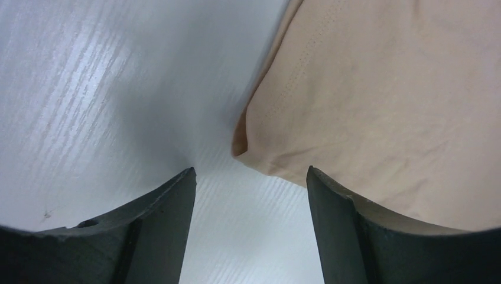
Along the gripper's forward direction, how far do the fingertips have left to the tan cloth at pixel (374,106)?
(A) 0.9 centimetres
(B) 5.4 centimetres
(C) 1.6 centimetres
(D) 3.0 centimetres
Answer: B
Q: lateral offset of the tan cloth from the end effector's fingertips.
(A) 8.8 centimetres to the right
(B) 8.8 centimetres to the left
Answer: A
